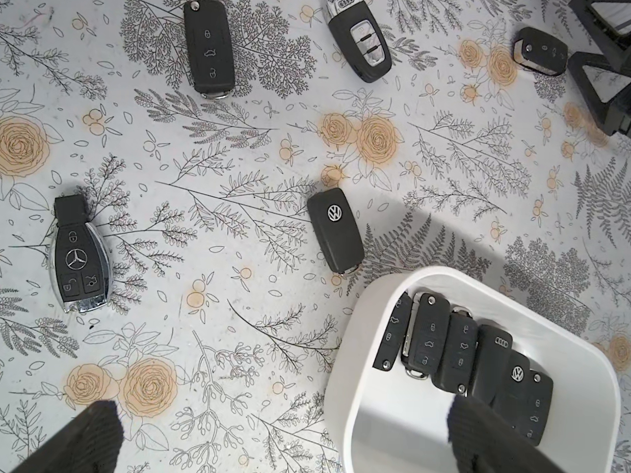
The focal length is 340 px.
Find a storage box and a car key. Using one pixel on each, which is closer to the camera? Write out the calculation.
Storage box: pixel (386, 410), depth ≈ 29.9 cm
Car key: pixel (206, 19), depth ≈ 25.9 cm
Comparison: 25.9 < 29.9
Closer to the camera: car key
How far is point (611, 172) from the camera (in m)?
0.40
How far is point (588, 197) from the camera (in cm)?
38.6
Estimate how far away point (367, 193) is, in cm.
30.9
